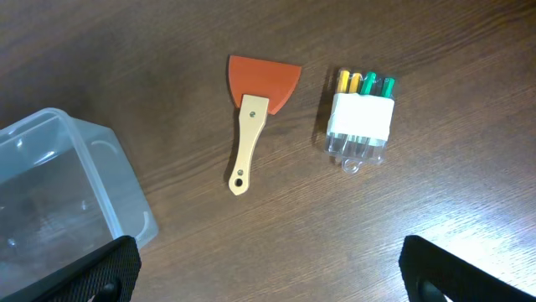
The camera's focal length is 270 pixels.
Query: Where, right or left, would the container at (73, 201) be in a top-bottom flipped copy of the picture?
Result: left
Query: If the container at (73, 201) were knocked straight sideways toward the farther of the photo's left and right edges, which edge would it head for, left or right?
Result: right
